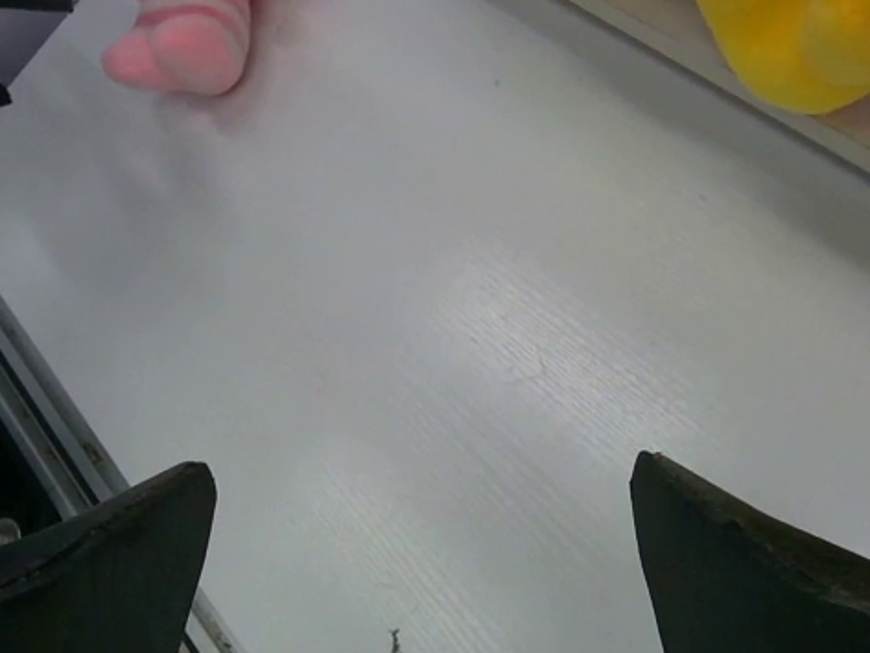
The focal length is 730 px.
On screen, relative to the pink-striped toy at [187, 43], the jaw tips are lower.
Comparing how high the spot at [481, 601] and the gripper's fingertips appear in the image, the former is lower.
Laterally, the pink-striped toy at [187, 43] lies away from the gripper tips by 154 millimeters left.
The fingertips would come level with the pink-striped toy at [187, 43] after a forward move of 369 millimeters.
